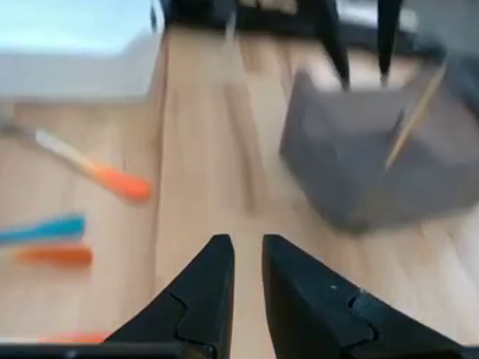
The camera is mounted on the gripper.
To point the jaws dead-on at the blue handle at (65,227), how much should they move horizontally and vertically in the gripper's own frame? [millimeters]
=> Left: 115 mm / down: 93 mm
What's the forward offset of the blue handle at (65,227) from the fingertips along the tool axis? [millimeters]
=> 190 mm
